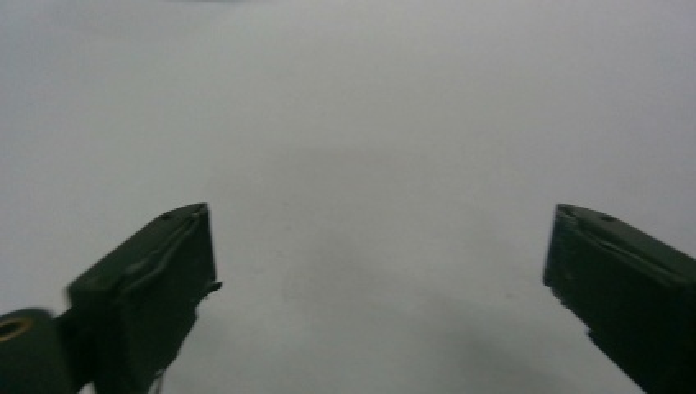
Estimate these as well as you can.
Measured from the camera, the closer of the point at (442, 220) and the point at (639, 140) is the point at (442, 220).
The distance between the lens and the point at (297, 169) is 16.3 centimeters.
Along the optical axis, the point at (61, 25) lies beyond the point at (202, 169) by 7.1 centimeters.
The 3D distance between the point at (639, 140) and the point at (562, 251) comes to 13.5 centimeters.
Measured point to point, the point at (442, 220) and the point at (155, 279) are 11.1 centimeters apart.
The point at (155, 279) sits 6.5 centimeters from the camera.
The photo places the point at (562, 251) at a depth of 8.4 centimeters.
